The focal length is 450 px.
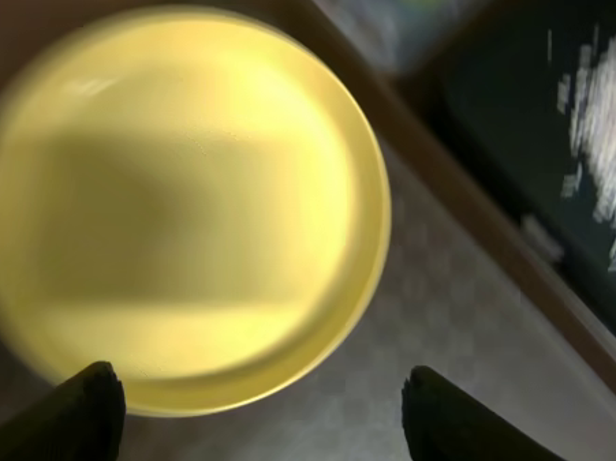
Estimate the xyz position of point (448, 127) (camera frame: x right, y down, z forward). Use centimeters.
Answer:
(6.7, -5.0, 22.2)

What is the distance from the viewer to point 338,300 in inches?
8.29

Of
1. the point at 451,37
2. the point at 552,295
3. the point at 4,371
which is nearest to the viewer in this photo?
the point at 4,371

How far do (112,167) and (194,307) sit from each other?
8.0cm

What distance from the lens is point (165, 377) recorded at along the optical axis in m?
0.20

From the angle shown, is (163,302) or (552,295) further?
(552,295)

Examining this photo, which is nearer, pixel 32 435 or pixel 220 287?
pixel 32 435

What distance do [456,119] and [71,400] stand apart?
0.21 metres

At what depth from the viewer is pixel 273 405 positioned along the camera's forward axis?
0.670 ft

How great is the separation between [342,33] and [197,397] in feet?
0.63

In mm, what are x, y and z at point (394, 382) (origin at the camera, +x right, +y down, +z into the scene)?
(40, 72, 215)

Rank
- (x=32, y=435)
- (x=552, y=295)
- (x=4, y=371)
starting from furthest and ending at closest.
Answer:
(x=552, y=295), (x=4, y=371), (x=32, y=435)

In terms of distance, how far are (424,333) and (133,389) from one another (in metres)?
0.14

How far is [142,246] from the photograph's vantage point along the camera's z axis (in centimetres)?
20.6

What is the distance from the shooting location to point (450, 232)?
0.23 m

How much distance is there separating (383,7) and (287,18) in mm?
51

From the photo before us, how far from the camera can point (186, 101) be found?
21.7 centimetres

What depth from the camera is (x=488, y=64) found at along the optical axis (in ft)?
0.82

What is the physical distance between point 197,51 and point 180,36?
1.0 centimetres

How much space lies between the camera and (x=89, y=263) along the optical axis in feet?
0.66

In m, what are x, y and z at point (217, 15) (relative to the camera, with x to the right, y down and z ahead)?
(-0.044, -0.104, 0.209)

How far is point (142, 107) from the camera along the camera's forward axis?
214 mm

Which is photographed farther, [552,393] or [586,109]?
[586,109]
